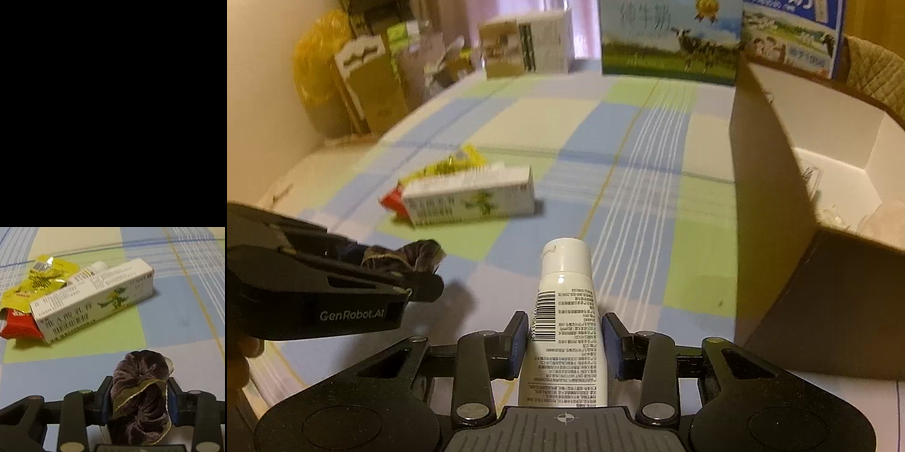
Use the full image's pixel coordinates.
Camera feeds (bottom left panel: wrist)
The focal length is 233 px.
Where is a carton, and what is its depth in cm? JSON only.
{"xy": [97, 302], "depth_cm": 21.4}
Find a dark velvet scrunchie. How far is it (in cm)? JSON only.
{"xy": [139, 392], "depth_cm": 12.9}
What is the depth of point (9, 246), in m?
0.328
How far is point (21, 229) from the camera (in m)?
0.359
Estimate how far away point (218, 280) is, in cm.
27.1
